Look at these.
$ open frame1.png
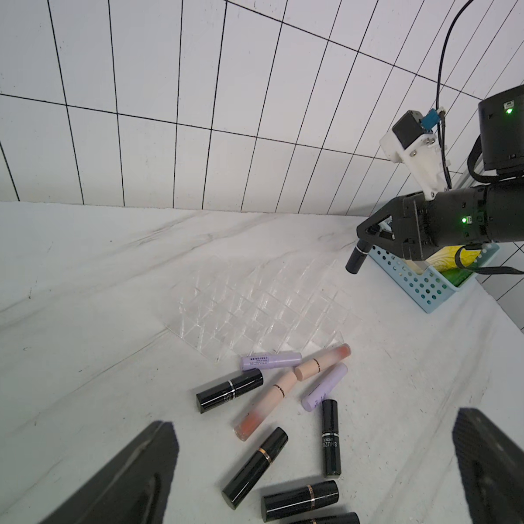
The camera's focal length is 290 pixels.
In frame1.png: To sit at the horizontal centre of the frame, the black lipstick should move left.
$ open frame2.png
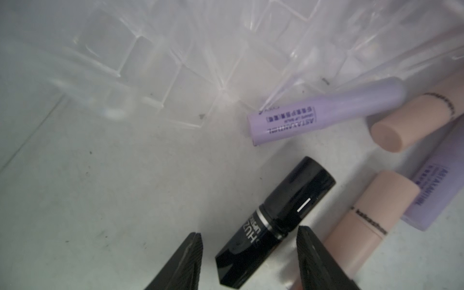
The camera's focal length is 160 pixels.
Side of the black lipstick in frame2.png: right.
